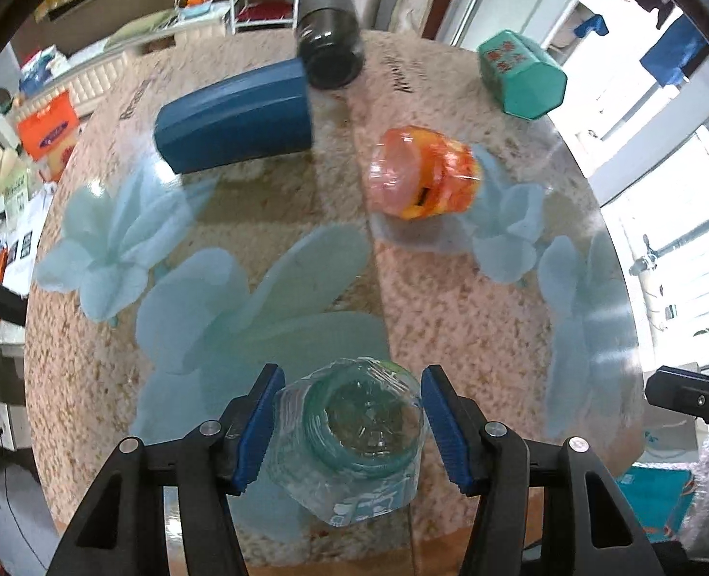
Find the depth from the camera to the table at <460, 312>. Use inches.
It's about 7.9 in away.
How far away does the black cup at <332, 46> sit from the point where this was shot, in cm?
The depth is 20.1 cm.
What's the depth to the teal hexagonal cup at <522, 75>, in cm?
I'd say 23.4 cm.
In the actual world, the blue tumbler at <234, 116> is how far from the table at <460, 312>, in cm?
My estimate is 20.7 cm.
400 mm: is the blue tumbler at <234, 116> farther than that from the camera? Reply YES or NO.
NO.
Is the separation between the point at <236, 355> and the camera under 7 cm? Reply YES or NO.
NO.
